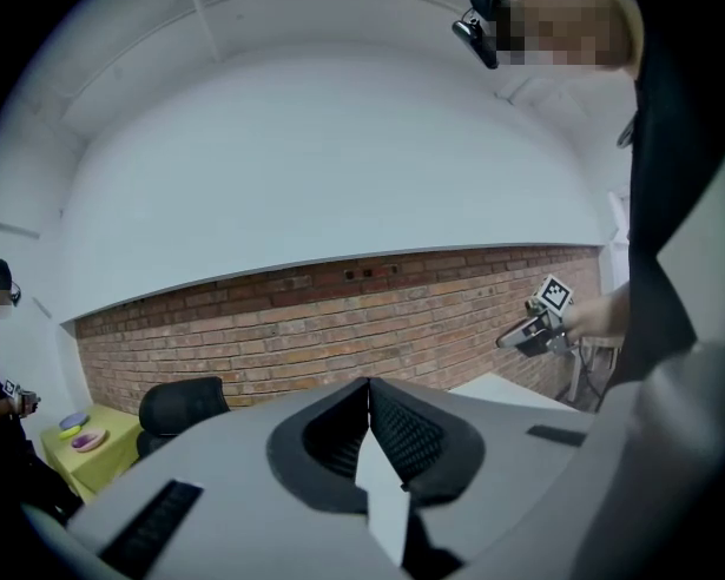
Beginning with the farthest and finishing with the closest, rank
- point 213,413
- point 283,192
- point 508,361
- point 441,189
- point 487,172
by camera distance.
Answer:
point 508,361 → point 487,172 → point 441,189 → point 283,192 → point 213,413

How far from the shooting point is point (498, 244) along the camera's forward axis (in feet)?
2.347

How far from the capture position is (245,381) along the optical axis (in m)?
0.635

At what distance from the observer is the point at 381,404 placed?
0.291ft

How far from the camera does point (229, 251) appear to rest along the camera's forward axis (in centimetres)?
51.4

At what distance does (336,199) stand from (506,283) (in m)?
1.007

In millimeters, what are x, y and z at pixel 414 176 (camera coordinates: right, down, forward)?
(209, -462, 634)

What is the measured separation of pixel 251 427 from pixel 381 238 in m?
0.607

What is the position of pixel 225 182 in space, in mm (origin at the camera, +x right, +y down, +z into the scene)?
(-514, -409, 512)

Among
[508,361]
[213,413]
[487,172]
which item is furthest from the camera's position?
[508,361]

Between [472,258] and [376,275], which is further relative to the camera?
[472,258]

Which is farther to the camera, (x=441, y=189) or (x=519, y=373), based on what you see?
(x=519, y=373)

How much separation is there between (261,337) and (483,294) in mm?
1087

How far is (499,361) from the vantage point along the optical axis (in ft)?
2.765

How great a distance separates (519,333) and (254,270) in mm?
754

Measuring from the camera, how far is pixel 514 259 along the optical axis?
887mm

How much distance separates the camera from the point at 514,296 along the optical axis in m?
0.877

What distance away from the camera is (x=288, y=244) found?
0.549 metres

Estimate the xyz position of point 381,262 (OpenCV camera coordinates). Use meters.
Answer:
(0.081, -0.119, 0.749)

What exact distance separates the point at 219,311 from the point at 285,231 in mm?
458

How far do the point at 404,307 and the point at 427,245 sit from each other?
0.278 metres

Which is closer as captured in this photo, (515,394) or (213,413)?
(213,413)

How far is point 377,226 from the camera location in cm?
60.1
